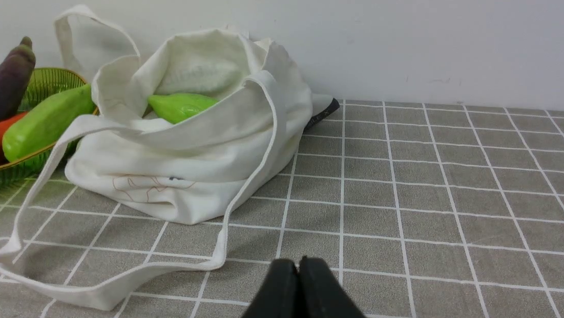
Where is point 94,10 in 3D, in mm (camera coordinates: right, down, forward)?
(-221, -175, 556)

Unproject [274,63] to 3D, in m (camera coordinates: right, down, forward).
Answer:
(-0.006, -0.085, 0.420)

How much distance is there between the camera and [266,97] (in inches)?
13.85

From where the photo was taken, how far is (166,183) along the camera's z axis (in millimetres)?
390

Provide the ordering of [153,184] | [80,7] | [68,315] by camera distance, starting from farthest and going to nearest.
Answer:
1. [80,7]
2. [153,184]
3. [68,315]

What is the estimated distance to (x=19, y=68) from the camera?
1.751 feet

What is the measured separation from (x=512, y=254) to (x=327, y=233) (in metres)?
0.144

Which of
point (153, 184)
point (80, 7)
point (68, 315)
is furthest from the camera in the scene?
point (80, 7)

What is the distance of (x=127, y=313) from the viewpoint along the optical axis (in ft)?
1.029

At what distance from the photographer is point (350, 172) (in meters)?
0.459

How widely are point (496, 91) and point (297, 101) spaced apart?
28.3 centimetres

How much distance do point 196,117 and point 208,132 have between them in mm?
16

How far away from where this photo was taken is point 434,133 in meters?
0.522

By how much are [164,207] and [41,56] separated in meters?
0.338

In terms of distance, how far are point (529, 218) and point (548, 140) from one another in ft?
0.495

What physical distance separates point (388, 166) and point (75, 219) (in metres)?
0.294

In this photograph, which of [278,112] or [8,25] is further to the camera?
[8,25]

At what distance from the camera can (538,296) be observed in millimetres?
327

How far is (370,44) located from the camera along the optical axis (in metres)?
0.548

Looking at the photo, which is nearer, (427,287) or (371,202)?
(427,287)

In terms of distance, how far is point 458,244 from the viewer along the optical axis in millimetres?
372

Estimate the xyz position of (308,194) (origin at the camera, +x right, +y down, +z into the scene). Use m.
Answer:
(0.024, 0.033, 0.428)

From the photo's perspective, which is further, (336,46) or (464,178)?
(336,46)
